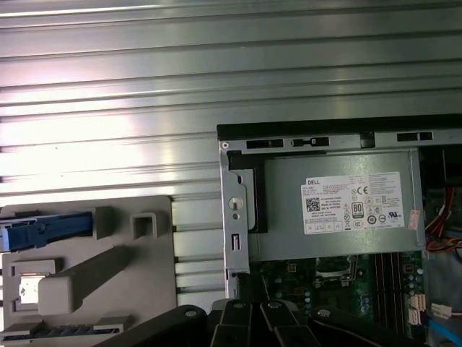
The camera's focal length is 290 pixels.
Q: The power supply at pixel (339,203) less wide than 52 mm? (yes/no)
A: No
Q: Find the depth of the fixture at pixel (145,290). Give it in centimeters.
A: It's roughly 36.3 cm from the lens.
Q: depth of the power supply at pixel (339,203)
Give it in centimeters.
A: Estimated at 21.7 cm.
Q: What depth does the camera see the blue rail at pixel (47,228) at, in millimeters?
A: Somewhere near 248 mm.
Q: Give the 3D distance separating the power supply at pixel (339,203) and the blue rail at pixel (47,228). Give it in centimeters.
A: The distance is about 24.7 cm.
